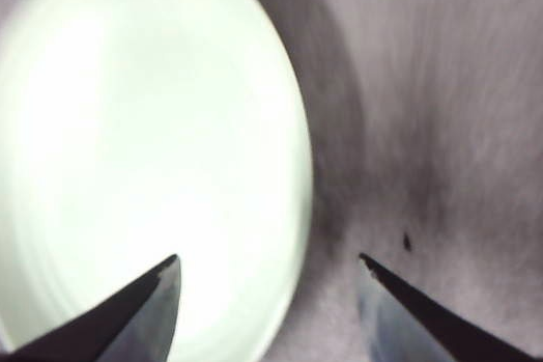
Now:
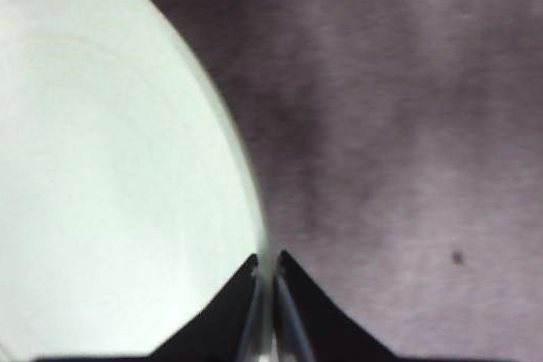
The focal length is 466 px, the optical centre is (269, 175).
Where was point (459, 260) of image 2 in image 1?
[407, 247]
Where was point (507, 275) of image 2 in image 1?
[456, 262]
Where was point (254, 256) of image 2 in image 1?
on the gripper
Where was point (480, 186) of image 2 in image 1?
[426, 165]
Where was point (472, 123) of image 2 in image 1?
[416, 101]
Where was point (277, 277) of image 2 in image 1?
on the gripper
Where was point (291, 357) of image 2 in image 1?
on the gripper
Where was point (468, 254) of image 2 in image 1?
[416, 240]
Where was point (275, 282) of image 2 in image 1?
on the gripper
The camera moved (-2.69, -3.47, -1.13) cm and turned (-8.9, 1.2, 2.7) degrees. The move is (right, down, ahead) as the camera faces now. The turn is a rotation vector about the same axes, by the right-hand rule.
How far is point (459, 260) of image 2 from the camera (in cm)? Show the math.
Same point in image 1: (407, 247)
Lens distortion: small
Corrected for the turn = (407, 247) rotated by (8.9, -1.2, -2.7) degrees = (397, 168)
Parallax in y = 168 − 260 = -92 px
Pixels from centre = 168 − 175 = -7 px
Depth = (focal length × move down − pixels from centre × move ahead) / parallax = (466 × (-3.47) − (-7) × (-1.13)) / (-92) = (-1617.02 − 7.91) / (-92) = -1624.93 / (-92) = 17.7 cm
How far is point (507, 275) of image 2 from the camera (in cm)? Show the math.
Same point in image 1: (456, 262)
Lens distortion: small
Corrected for the turn = (456, 262) rotated by (8.9, -1.2, -2.7) degrees = (444, 180)
Parallax in y = 180 − 275 = -95 px
Pixels from centre = 180 − 175 = 5 px
Depth = (focal length × move down − pixels from centre × move ahead) / parallax = (466 × (-3.47) − 5 × (-1.13)) / (-95) = (-1617.02 − (-5.65)) / (-95) = -1611.37 / (-95) = 17.0 cm
